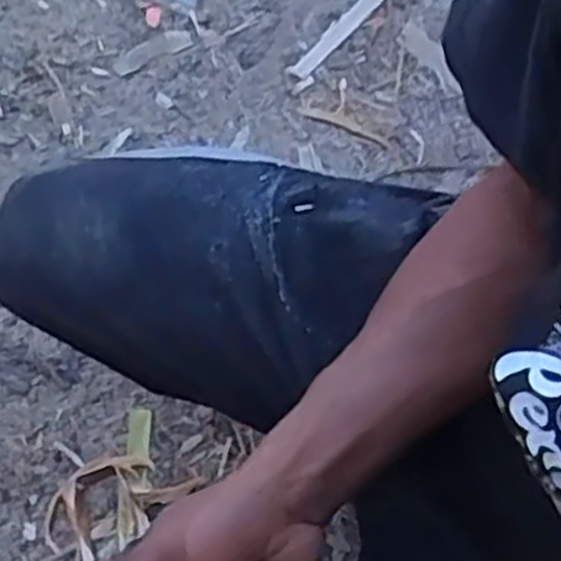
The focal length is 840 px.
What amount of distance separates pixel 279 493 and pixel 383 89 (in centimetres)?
58.9

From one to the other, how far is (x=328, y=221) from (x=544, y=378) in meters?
0.179

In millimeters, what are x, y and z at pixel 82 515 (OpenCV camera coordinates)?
(-178, 211, 740)

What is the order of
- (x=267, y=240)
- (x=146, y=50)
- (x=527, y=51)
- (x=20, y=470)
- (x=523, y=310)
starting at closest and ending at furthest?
(x=527, y=51) → (x=523, y=310) → (x=267, y=240) → (x=20, y=470) → (x=146, y=50)

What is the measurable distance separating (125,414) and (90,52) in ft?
1.253

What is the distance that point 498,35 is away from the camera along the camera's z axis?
0.402m

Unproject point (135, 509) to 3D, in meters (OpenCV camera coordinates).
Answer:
(-0.129, 0.203, 0.732)

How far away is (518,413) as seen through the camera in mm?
417

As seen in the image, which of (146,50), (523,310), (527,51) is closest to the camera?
(527,51)

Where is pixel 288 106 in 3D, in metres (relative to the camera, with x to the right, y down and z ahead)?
(0.008, -0.181, 0.898)

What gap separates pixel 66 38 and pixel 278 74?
0.224m

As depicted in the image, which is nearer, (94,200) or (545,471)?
(545,471)

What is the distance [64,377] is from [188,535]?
0.418 meters

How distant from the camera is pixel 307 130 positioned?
34.99 inches

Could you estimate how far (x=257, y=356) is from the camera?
0.521 m

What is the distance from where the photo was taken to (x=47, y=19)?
2.955ft

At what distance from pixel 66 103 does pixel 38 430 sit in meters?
0.335

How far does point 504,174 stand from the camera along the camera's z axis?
46.3 cm

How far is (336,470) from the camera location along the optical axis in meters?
0.433

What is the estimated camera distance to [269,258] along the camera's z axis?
0.515 metres

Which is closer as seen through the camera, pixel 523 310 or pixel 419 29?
pixel 523 310

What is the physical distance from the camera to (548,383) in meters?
0.398
